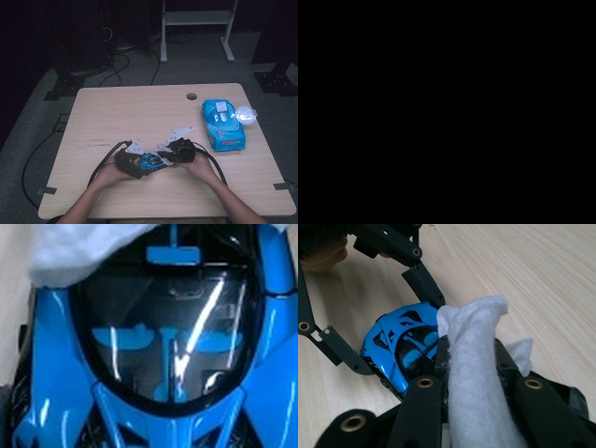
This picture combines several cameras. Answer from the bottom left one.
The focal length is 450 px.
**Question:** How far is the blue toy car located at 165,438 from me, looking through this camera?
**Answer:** 78 mm

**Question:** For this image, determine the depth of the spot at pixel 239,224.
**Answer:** 97 mm

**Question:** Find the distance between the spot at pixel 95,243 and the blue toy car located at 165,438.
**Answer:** 40 mm

